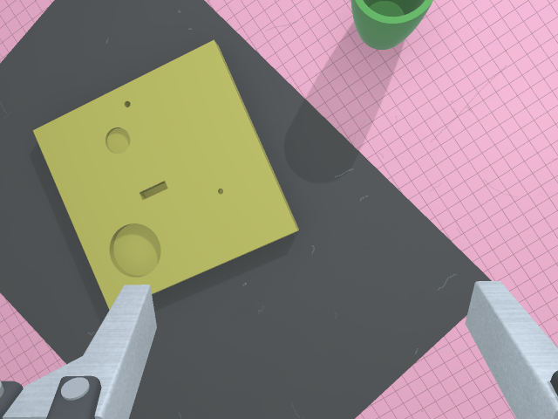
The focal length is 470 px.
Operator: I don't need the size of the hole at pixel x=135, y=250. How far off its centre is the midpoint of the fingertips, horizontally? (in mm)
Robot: 144
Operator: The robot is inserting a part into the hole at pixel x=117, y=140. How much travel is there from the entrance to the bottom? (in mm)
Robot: 3
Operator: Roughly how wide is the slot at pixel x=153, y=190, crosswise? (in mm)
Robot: 6
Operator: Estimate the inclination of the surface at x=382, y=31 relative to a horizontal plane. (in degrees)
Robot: 88
